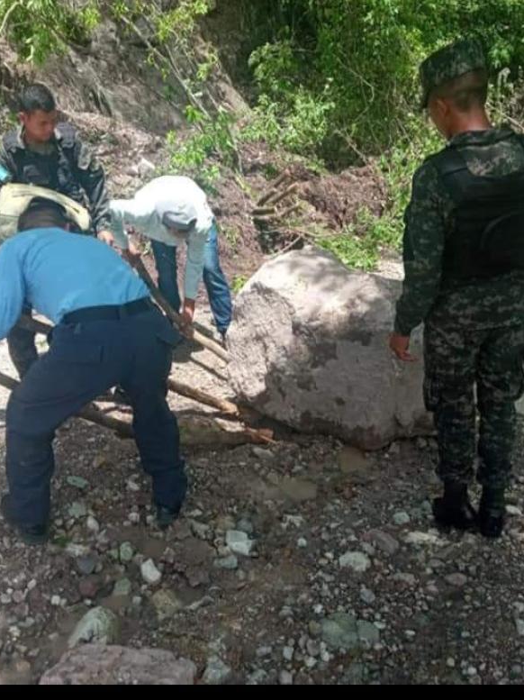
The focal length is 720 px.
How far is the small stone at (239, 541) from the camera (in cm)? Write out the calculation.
Opposite edges: (225, 542), (253, 542)
True size: about 11.0 cm
Apparent size = 253 - 225 = 28 px
Depth = focal length * true size / apparent size = 720 * 11.0 / 28 = 282.9 cm
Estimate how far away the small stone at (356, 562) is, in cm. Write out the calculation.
Opposite edges: (339, 556), (370, 565)
True size: about 11.7 cm
Apparent size = sqrt((370 - 339)^2 + (565 - 556)^2) = 32 px
Depth = focal length * true size / apparent size = 720 * 11.7 / 32 = 263.2 cm
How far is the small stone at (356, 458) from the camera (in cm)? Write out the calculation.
Opposite edges: (338, 463), (370, 463)
True size: about 14.8 cm
Apparent size = 370 - 338 = 32 px
Depth = focal length * true size / apparent size = 720 * 14.8 / 32 = 333.0 cm
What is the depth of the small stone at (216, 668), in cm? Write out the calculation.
Opposite edges: (202, 673), (232, 673)
True size: about 9.0 cm
Apparent size = 232 - 202 = 30 px
Depth = focal length * true size / apparent size = 720 * 9.0 / 30 = 216.0 cm
